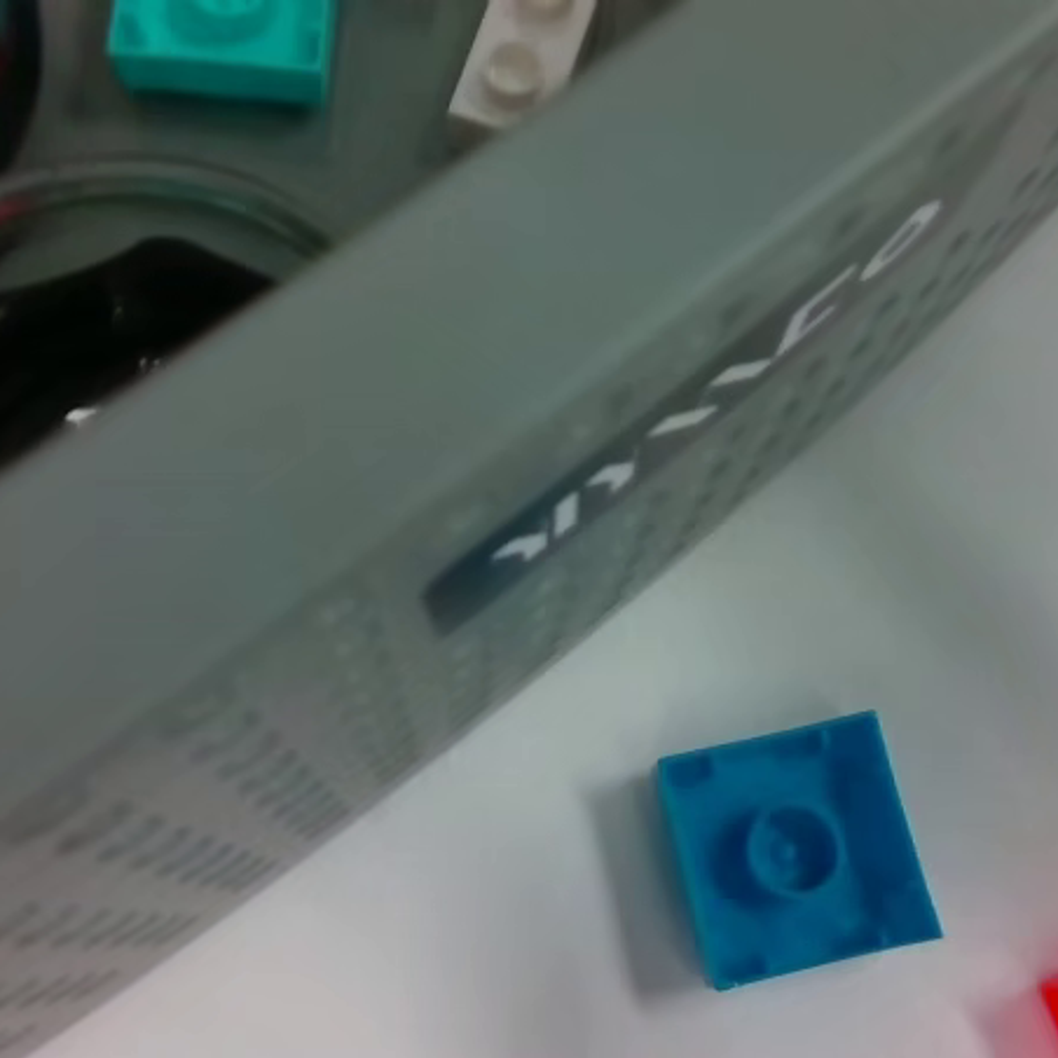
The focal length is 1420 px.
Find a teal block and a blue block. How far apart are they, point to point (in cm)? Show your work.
Teal block: at (218, 40), depth ≈ 21.5 cm
Blue block: at (801, 846), depth ≈ 19.5 cm
Offset in the image plane ≈ 14.3 cm
Depth offset = 21.5 − 19.5 = 2.0 cm
Total distance = √(offset in the image plane² + depth offset²) = √(14.3² + 2.0²) = 14.4 cm
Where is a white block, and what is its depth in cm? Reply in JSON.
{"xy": [534, 50], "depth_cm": 21.5}
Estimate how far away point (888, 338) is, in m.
0.169
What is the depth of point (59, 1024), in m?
0.175
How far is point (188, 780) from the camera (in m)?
0.100
